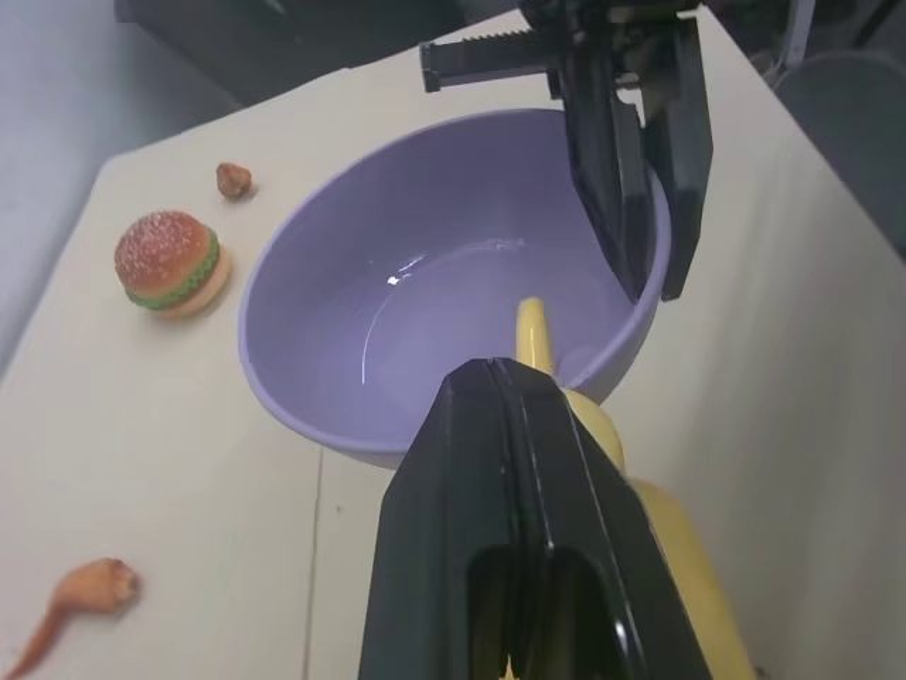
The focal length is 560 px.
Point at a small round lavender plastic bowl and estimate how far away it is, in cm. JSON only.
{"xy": [426, 303], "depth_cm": 20.9}
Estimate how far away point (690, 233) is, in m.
0.139
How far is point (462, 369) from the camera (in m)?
0.084
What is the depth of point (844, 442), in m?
0.257
